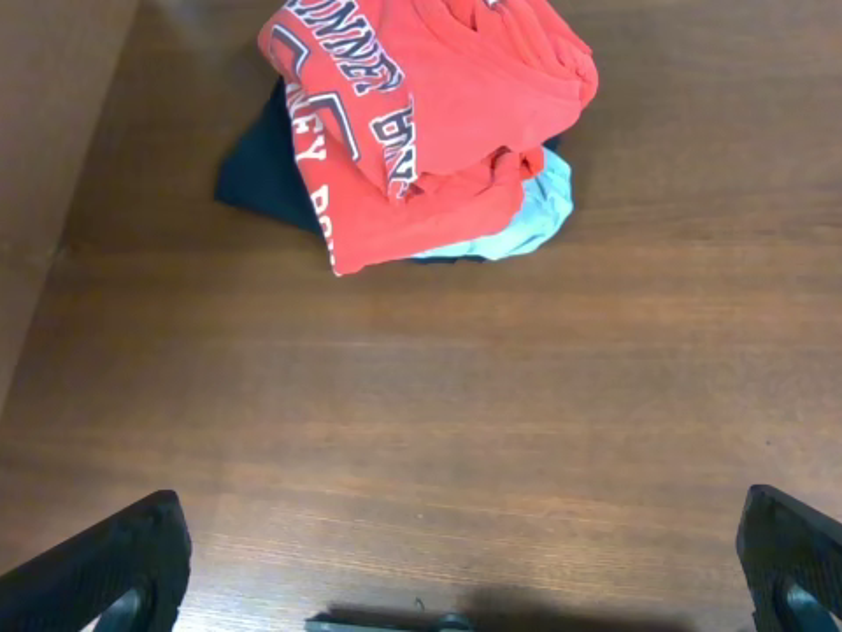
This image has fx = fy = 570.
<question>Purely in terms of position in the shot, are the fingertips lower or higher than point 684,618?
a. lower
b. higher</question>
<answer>b</answer>
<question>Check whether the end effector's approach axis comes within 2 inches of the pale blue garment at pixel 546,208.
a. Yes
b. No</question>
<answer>b</answer>
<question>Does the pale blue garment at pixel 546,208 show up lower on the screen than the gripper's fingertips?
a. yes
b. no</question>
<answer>b</answer>
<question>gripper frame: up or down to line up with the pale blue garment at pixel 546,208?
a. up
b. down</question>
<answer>b</answer>
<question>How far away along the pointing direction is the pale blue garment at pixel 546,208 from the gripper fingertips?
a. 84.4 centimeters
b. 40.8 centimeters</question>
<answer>b</answer>
